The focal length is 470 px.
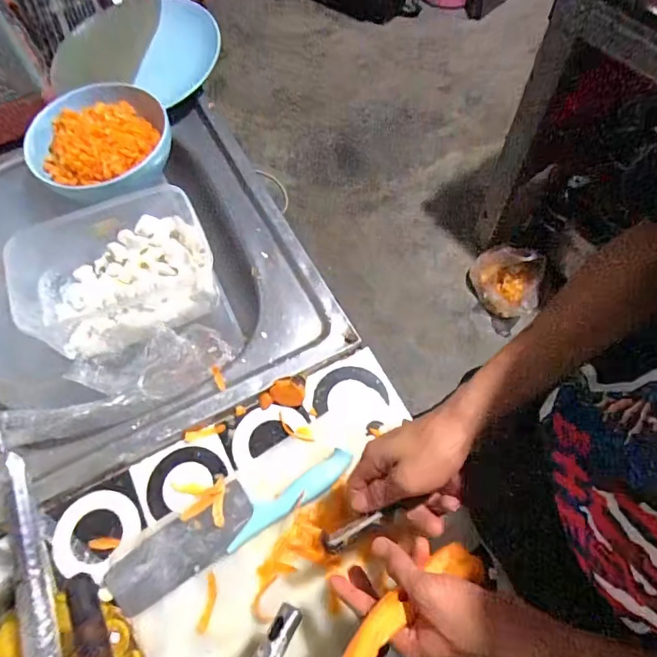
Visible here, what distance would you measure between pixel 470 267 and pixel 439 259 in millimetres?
103

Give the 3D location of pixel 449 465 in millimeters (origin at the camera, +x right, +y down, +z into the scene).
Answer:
(92, 103, 356)

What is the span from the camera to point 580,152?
1108mm

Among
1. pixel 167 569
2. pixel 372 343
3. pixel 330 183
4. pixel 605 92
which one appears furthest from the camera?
pixel 330 183

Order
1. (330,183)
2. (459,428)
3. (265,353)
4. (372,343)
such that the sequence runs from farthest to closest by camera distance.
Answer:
1. (330,183)
2. (372,343)
3. (265,353)
4. (459,428)

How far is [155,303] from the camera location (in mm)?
518

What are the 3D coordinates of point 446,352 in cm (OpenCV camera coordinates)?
(35.6, 7.1, 142.7)

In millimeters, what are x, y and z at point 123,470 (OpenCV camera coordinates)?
(-217, 151, 502)

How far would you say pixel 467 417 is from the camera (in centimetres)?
36.4

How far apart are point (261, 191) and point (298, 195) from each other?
0.928 metres

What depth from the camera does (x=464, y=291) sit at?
149.0cm

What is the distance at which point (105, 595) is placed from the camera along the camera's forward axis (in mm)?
453

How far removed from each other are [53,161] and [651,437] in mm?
657

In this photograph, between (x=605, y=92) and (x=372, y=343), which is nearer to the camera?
(x=605, y=92)

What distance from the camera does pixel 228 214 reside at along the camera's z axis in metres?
0.655

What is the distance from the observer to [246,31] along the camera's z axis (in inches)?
65.90

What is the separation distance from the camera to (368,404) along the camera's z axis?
53.1 centimetres

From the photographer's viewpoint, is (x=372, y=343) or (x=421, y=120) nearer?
(x=372, y=343)

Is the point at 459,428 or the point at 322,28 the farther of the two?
the point at 322,28

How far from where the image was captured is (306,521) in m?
0.472

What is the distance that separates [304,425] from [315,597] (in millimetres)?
167

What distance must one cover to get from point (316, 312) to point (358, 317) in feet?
2.834

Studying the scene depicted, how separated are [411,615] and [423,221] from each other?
4.488 ft
